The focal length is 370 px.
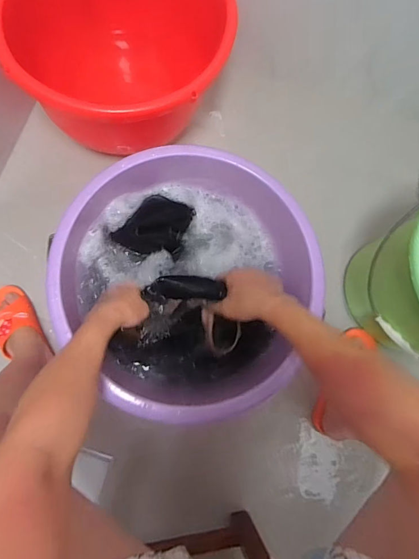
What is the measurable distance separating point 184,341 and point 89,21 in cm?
70.3

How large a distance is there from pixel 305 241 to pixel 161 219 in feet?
0.716

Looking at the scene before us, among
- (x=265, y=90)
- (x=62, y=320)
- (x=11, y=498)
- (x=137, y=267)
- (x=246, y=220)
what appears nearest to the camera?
(x=11, y=498)

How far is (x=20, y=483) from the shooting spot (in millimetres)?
276

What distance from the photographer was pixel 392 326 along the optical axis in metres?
0.791

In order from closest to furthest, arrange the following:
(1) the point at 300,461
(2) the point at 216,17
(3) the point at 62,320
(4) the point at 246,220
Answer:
(3) the point at 62,320 → (4) the point at 246,220 → (2) the point at 216,17 → (1) the point at 300,461

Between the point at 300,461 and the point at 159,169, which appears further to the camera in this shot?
the point at 300,461

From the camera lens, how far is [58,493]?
1.026 feet

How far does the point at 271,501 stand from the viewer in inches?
33.77

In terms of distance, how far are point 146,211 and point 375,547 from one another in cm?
49.9

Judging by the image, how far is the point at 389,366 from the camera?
37.2 cm

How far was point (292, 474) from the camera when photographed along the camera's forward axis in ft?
2.862

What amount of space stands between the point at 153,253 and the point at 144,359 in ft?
0.520

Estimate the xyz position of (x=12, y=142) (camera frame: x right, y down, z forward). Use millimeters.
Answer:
(-493, -343, 830)

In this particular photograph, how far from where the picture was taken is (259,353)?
60.5 centimetres

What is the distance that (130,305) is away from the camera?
20.19 inches

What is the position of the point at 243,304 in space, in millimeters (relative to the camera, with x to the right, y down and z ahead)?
(38, 25, 498)

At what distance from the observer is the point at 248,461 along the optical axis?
865 millimetres

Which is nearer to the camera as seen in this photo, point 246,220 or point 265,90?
point 246,220

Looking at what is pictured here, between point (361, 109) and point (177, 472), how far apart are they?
97.4 centimetres

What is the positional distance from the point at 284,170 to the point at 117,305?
0.784 metres

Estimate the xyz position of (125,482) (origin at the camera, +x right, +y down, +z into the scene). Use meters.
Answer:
(-0.173, 0.384, 0.785)

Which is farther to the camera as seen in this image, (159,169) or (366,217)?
(366,217)
